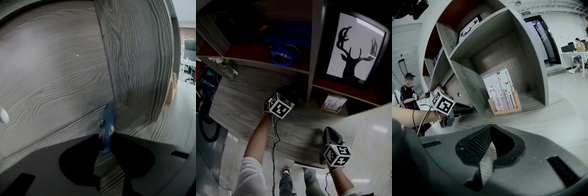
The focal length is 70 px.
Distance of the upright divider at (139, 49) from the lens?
78 millimetres
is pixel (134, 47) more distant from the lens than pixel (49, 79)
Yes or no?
No
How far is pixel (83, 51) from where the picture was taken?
122 millimetres
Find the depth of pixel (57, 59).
107 millimetres
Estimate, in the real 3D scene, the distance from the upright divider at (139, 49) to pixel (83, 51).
102 millimetres
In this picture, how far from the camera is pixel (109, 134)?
99 millimetres
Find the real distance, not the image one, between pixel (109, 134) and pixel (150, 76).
111 millimetres
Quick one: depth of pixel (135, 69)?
101 millimetres
